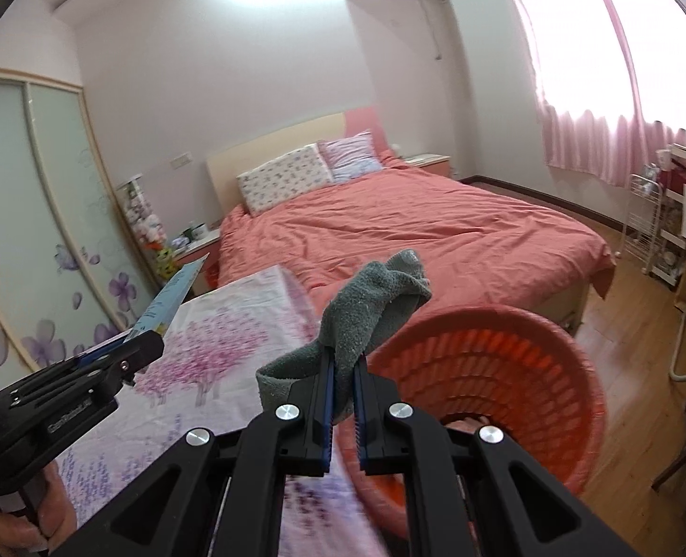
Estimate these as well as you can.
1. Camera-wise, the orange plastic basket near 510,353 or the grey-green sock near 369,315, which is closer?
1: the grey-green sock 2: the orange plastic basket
1: the grey-green sock
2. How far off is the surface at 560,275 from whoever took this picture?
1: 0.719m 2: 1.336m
1: 0.719m
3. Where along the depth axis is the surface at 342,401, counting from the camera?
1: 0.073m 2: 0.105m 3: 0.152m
2: 0.105m
